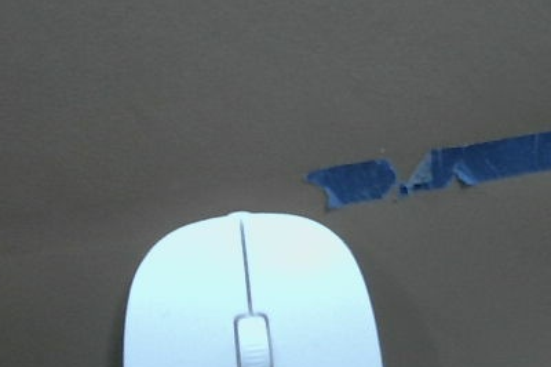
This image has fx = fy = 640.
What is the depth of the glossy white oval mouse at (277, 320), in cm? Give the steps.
Physical span ≈ 5.5 cm
Edge pixels: (126, 320), (373, 320)
Span in the image = 373 - 126 = 247 px
Depth = focal length * physical span / span in the image = 640 * 5.5 / 247 = 14.3 cm
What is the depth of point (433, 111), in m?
0.16
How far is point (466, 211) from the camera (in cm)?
16.1
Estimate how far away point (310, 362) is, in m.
0.14
